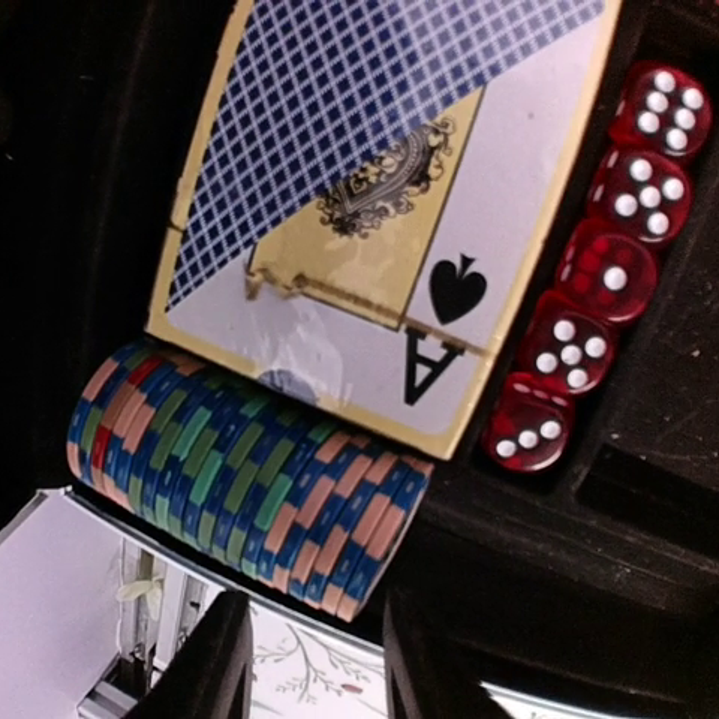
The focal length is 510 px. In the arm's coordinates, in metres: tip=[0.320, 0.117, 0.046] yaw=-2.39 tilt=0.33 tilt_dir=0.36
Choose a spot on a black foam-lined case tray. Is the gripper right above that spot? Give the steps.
Black foam-lined case tray: pixel (622, 580)
Where the gripper would land: (318, 609)
Error right in the picture ~ 0.074 m
Error up in the picture ~ -0.016 m (measured parallel to the ground, though from here the point appears above the landing spot)
Picture right, in the arm's axes = (cos(yaw), sin(yaw)) = (cos(-2.39), sin(-2.39)) = (-0.731, -0.683)
Picture up, in the arm's axes = (-sin(yaw), cos(yaw)) = (0.683, -0.731)
Move = error right * picture right + error up * picture up = 0.074 * (-0.731, -0.683) + (-0.016) * (0.683, -0.731) = (-0.065, -0.039) m
Goal = tip + move = (0.320, 0.117) + (-0.065, -0.039) = (0.255, 0.078) m
Length of the move = sqrt((-0.065)**2 + (-0.039)**2) = 0.076 m
Lined up (within 0.02 m)? 0.076 >= 0.02, so no
